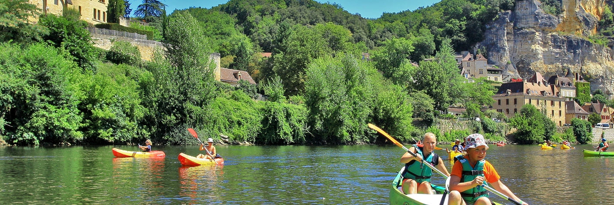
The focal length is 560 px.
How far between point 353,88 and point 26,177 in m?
39.6

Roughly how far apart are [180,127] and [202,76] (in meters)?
4.36

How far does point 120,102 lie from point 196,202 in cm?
3000

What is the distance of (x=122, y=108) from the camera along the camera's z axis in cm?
4236

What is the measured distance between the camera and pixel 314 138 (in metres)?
54.2

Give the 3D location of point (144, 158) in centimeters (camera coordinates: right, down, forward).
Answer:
(-830, 287, 2934)

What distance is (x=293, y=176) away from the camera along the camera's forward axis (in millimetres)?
21313

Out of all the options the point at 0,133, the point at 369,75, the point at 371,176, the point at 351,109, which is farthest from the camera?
the point at 369,75

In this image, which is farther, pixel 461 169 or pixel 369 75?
pixel 369 75

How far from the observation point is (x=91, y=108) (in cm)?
4098

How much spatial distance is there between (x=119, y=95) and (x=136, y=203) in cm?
3006

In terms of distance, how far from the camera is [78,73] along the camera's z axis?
142 ft

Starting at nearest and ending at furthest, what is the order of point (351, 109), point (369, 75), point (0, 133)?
point (0, 133)
point (351, 109)
point (369, 75)

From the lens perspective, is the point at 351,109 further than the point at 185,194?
Yes

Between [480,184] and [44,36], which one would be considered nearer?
[480,184]

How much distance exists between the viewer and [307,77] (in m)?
66.1

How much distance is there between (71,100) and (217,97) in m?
13.4

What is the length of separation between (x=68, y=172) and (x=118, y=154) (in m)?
8.32

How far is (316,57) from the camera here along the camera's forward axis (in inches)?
2810

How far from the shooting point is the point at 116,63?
174 ft

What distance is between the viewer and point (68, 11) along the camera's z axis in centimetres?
5339

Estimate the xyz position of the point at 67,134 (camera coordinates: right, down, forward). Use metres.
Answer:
(-16.27, 2.20, 39.26)

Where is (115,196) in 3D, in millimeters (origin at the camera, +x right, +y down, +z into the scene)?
(-5102, 2511, 15394)
